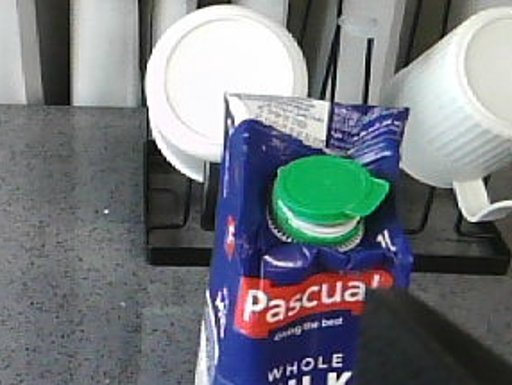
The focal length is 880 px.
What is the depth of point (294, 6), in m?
0.66
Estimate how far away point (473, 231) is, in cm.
56.4
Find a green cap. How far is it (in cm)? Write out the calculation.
Position in the image: (323, 190)
Endpoints: (294, 239), (348, 159)
Apparent span = sqrt((348 - 294)^2 + (239 - 159)^2) = 97 px
Real span: about 3.2 cm
Distance from the camera = focal length * real span / apparent span = 880 * 3.2 / 97 = 29.0 cm
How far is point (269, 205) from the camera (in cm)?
28.5
